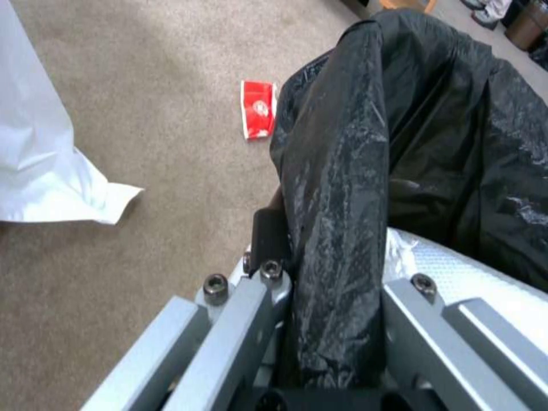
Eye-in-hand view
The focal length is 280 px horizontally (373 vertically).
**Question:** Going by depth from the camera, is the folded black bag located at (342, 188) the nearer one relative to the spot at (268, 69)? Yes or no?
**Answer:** Yes.

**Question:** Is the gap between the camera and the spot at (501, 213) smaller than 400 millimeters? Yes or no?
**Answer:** Yes.

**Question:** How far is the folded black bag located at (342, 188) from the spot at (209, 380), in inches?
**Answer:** My estimate is 2.3 inches.

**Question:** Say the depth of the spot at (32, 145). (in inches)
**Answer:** The depth is 14.7 inches.

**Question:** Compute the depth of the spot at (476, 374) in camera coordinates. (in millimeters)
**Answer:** Approximately 62 millimeters.

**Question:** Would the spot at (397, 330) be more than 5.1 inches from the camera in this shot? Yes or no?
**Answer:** No.

